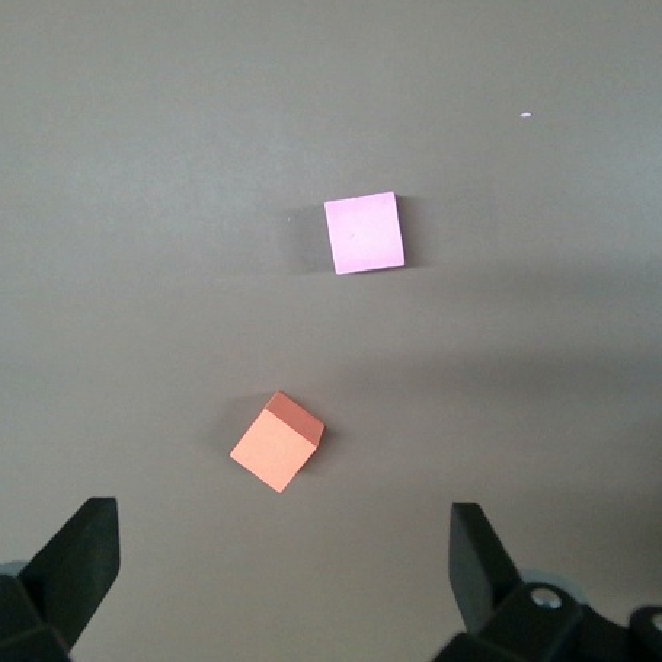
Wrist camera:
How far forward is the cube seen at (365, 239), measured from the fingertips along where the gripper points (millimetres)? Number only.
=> 328
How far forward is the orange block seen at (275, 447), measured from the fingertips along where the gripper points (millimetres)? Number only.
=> 348
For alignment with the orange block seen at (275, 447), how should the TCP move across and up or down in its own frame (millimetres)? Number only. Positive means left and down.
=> [31, 87]
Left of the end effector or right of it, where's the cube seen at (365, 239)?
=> right
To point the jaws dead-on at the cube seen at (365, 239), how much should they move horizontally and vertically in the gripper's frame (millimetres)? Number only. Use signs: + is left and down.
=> [-49, -102]
